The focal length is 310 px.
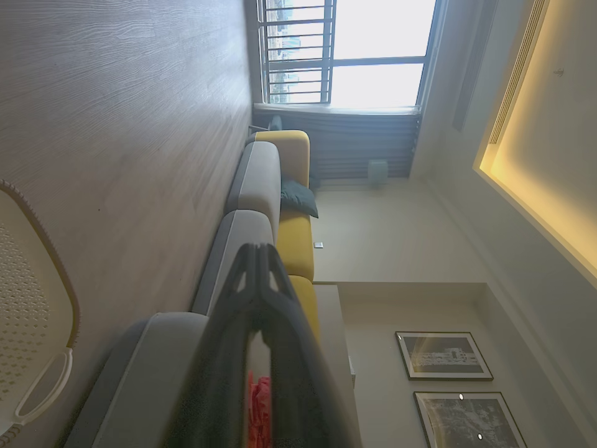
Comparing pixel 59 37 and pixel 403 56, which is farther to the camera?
pixel 403 56

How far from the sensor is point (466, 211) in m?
3.699

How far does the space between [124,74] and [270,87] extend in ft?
10.525

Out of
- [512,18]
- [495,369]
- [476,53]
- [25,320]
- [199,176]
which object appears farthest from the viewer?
[476,53]

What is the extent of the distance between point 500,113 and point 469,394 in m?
2.676

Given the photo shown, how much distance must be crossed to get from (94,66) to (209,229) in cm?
111.4

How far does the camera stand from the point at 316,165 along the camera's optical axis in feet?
13.535

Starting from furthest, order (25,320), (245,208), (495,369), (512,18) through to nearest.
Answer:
(512,18) > (495,369) > (245,208) > (25,320)

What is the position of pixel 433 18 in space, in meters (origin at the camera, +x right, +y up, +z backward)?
(1.602, 2.449, -3.648)

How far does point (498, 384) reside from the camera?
2.501 metres

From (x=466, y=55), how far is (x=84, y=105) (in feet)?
13.938

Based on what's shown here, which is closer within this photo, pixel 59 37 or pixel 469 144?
pixel 59 37

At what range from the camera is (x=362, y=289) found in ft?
9.137

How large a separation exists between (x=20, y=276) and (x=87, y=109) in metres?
0.458

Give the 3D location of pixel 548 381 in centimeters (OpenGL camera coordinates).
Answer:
(172.7, -108.8, -223.9)

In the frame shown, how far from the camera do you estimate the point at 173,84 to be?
3.925 ft

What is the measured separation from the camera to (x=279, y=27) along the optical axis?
133.89 inches

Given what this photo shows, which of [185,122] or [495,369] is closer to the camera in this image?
[185,122]

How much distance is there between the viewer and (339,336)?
7.592 ft

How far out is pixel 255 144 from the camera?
283.5 centimetres

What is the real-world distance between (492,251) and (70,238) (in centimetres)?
361.4

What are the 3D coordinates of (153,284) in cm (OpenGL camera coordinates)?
(-51.3, -21.5, -103.0)

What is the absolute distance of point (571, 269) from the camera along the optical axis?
244.0 cm
